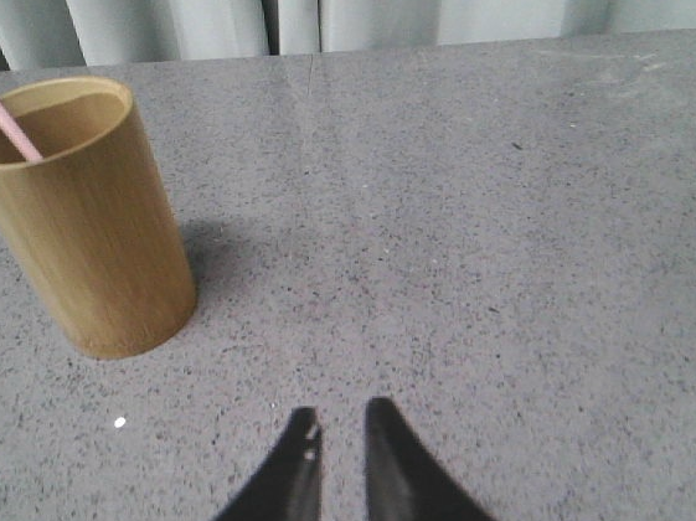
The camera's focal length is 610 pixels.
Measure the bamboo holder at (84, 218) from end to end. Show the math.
Physical size ≈ 14.7 cm
Edges: (21, 86), (165, 338)
Size in the image = √((165 − 21)² + (338 − 86)²) = 290 px
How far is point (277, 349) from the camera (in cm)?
34.1
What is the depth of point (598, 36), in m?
0.60
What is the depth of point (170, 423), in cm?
31.0
